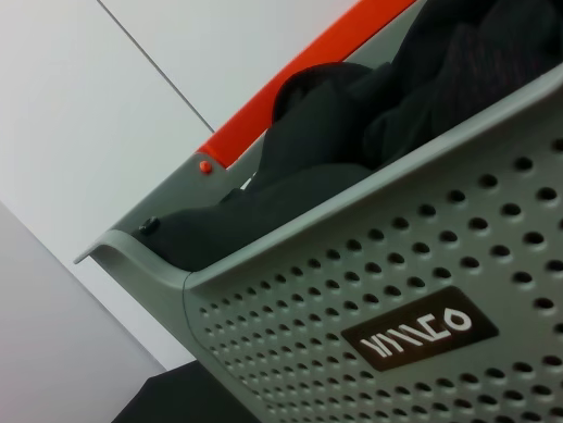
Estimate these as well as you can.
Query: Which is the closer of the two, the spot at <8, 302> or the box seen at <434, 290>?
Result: the box seen at <434, 290>
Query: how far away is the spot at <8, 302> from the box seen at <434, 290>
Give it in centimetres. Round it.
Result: 71 centimetres
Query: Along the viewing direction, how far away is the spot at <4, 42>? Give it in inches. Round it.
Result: 26 inches
